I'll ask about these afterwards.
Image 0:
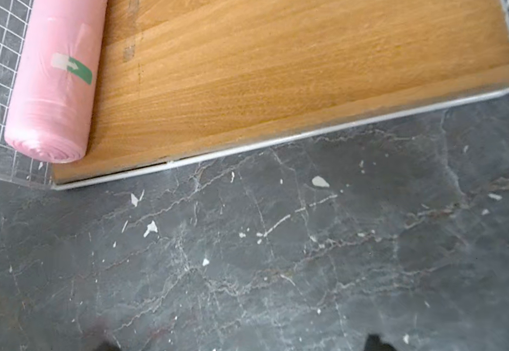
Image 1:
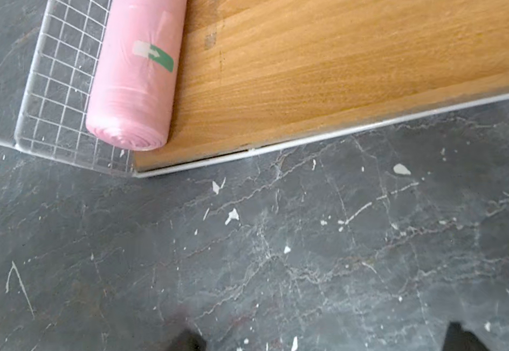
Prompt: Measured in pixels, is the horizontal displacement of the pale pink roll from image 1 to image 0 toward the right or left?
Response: left

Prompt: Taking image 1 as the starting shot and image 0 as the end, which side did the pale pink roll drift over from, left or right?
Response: right

